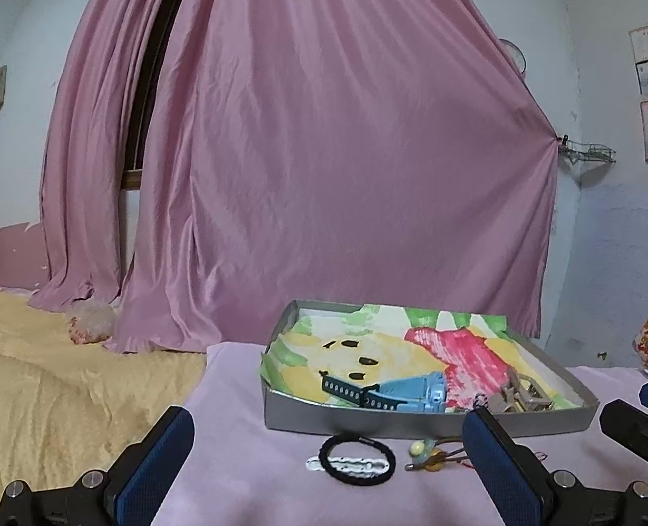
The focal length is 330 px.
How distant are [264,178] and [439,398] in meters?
0.920

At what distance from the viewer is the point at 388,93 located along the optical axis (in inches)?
40.85

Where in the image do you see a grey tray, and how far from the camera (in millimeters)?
(387, 421), 218 millimeters

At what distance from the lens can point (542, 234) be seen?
1122 mm

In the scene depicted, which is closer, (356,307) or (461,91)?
(356,307)

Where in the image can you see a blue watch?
(408,392)

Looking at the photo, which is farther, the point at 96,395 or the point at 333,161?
the point at 333,161

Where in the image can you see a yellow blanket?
[18, 383]

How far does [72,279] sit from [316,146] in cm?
127.2

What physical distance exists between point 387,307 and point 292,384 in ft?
0.736

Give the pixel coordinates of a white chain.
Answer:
(316, 463)

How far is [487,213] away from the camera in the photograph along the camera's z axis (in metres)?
1.094

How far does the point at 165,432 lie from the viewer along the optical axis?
79mm

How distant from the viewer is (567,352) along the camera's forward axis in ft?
3.739

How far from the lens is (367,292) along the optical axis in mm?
1088

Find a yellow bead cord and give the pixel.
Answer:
[426, 455]

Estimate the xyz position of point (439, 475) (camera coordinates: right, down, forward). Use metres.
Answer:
(0.085, 0.150, 0.187)

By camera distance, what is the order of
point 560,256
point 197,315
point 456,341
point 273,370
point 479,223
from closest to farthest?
point 273,370
point 456,341
point 197,315
point 479,223
point 560,256

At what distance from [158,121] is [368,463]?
114.4 centimetres

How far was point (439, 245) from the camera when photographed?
3.617 feet

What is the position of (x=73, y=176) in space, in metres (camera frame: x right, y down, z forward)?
(-1.143, -0.460, 1.133)

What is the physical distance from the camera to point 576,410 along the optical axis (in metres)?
0.217

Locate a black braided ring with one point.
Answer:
(358, 460)
